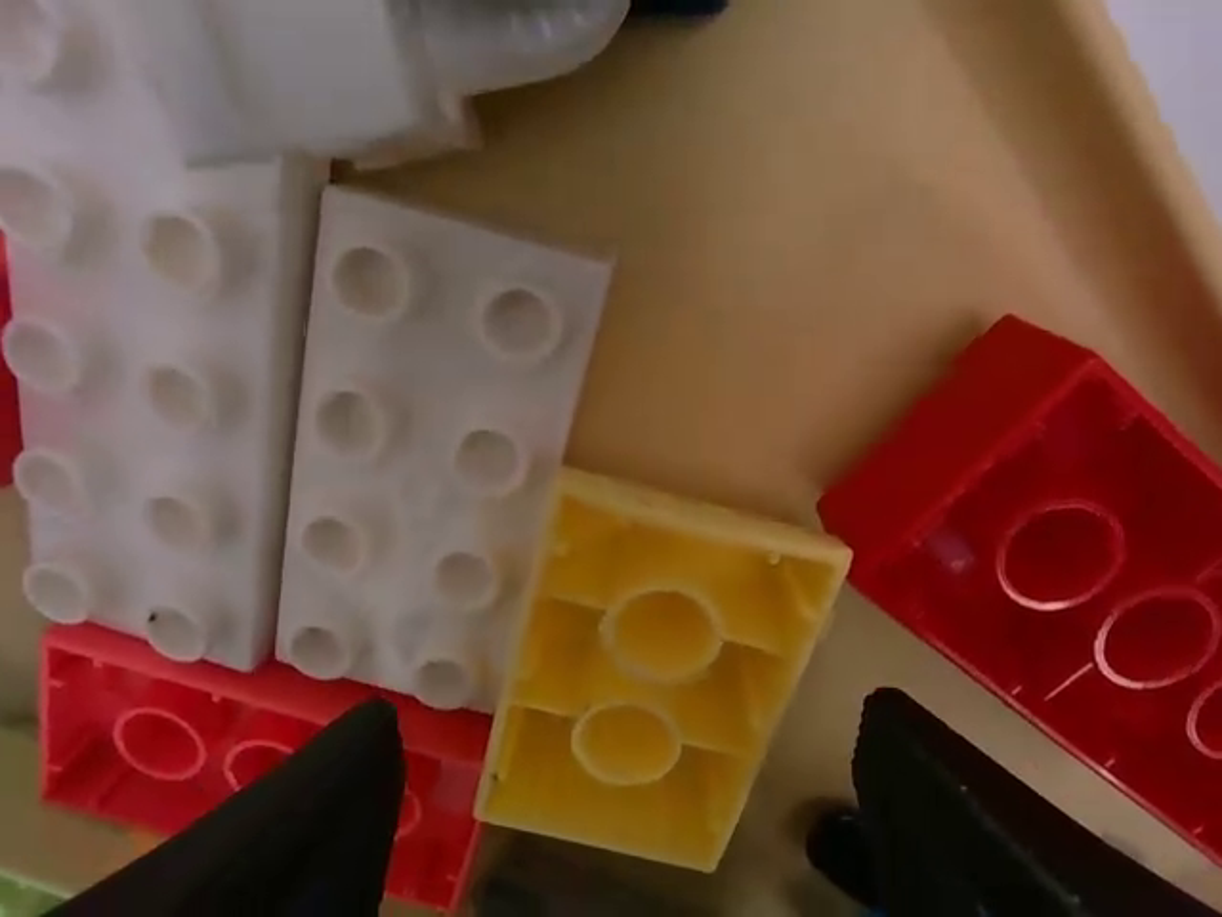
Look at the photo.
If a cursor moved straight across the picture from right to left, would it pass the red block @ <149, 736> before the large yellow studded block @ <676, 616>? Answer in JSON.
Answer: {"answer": "no"}
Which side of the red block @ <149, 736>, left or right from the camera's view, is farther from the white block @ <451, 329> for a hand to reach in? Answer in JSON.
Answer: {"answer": "left"}
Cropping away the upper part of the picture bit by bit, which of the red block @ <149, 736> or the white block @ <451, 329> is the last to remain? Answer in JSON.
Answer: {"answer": "the red block"}
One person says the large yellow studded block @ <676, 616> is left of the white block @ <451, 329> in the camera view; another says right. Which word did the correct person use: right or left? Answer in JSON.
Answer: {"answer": "right"}
